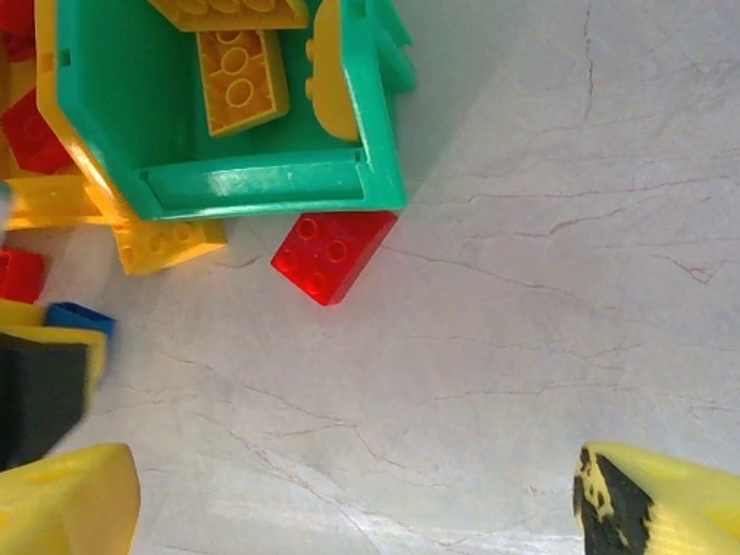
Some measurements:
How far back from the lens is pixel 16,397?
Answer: 208 millimeters.
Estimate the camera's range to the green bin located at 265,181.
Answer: 225 millimeters.
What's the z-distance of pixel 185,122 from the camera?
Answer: 265 millimeters.
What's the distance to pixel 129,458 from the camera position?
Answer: 92 millimeters.
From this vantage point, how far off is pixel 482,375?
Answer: 243 millimeters.
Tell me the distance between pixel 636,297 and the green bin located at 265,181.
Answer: 150 millimeters.
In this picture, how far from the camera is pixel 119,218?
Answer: 250 millimeters.
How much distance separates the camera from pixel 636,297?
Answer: 225 millimeters.
